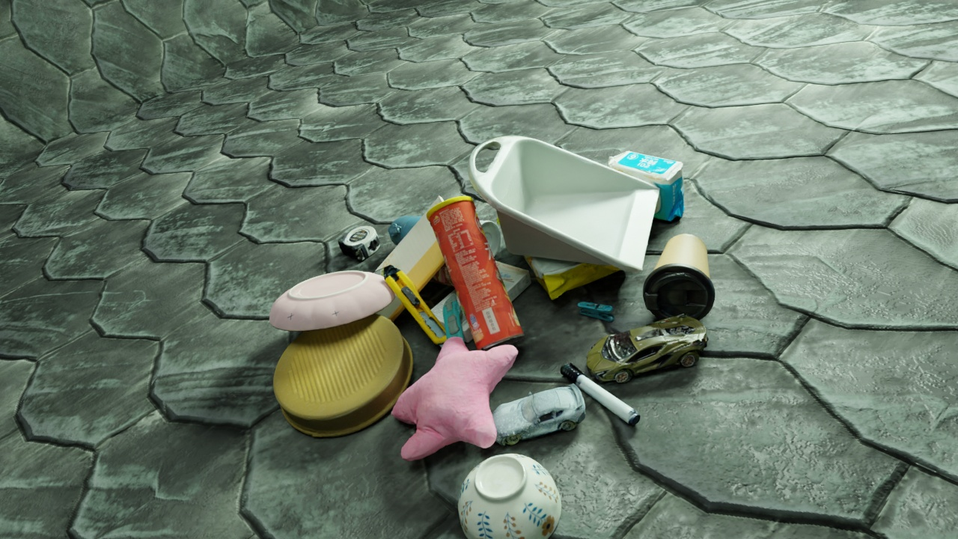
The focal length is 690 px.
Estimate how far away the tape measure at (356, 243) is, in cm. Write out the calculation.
Edge pixels: (342, 252), (376, 230)
True size across the view ~ 7.4 cm
Size in pixels = sqrt((376 - 342)**2 + (252 - 230)**2) = 40 px
Distance from the camera = focal length * true size / size in pixels = 690 * 7.4 / 40 = 127.7 cm
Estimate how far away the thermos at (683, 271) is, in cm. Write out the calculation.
Edge pixels: (678, 234), (678, 315)
True size across the view ~ 11.2 cm
Size in pixels = 315 - 234 = 81 px
Distance from the camera = focal length * true size / size in pixels = 690 * 11.2 / 81 = 95.4 cm
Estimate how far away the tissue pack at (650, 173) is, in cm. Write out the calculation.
Edge pixels: (608, 164), (683, 164)
True size across the view ~ 12.5 cm
Size in pixels = 683 - 608 = 75 px
Distance from the camera = focal length * true size / size in pixels = 690 * 12.5 / 75 = 115.0 cm
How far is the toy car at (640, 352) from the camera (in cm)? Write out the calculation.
Edge pixels: (586, 365), (707, 336)
True size across the view ~ 16.0 cm
Size in pixels = sqrt((707 - 586)**2 + (365 - 336)**2) = 124 px
Distance from the camera = focal length * true size / size in pixels = 690 * 16.0 / 124 = 89.0 cm
